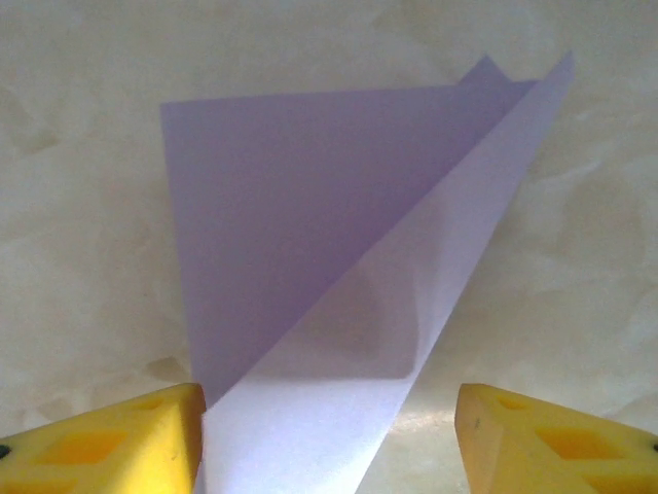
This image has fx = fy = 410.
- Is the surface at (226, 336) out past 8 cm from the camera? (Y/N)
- Y.
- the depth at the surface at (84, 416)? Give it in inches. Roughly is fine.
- About 3 in.
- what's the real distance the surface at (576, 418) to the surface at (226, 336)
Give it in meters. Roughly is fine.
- About 0.08 m.
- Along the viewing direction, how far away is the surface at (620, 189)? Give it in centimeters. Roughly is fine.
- About 10 cm.
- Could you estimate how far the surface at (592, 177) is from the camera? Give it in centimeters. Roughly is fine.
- About 10 cm.
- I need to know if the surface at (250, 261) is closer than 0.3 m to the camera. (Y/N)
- Y.
